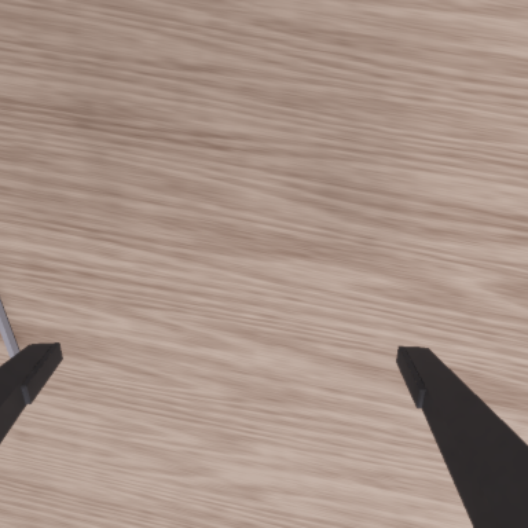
Which vertical way does the arm shift, in its camera's picture, to aim straight at pixel 261,524?
down
Right or left: which way to slide the gripper toward pixel 158,315?
left
Pixel 18,483 sideways from the fingers: how far (centimetres)?
left 10.5
What forward advance puts the fingertips level with pixel 261,524 (centimetres)?
2.8
how far is pixel 18,483 off the gripper line vertically in the hand cam
Report lengths in centimetres.
down 10.2
Would a 3 centimetres advance of the TCP along its approach vector fall short of pixel 158,315? Write 1 for yes and 0 for no.
1
